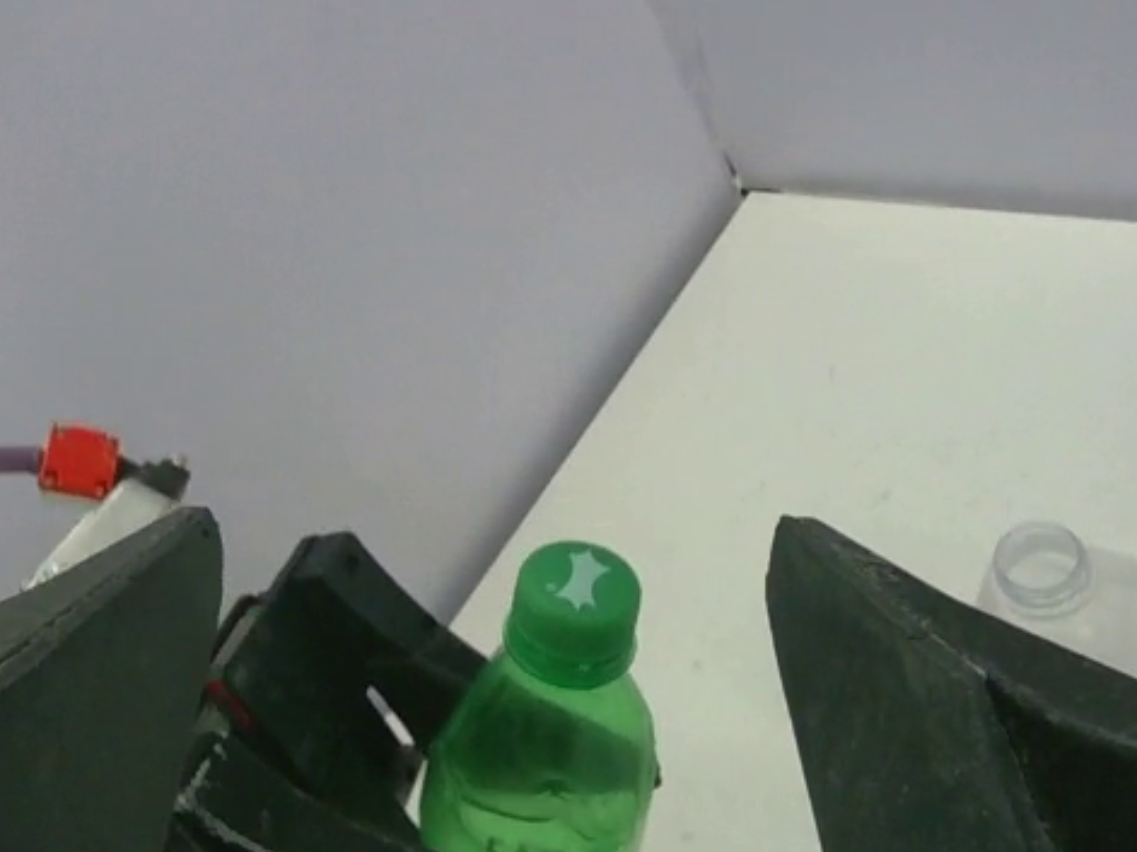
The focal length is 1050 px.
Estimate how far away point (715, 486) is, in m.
0.840
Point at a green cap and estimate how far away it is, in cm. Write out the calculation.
Position in the image: (573, 619)
Opposite edges: (563, 686), (581, 540)
Apparent size = √((581 − 563)² + (686 − 540)²) = 147 px
True size ≈ 3.4 cm
Depth = focal length × true size ÷ apparent size = 1050 × 3.4 ÷ 147 = 24.3 cm
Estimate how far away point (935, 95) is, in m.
0.813
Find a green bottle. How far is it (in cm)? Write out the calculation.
Position in the image: (544, 771)
Opposite edges: (475, 682), (655, 754)
Apparent size = √((655 − 475)² + (754 − 682)²) = 194 px
True size ≈ 5.1 cm
Depth = focal length × true size ÷ apparent size = 1050 × 5.1 ÷ 194 = 27.6 cm
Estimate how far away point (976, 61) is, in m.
0.766
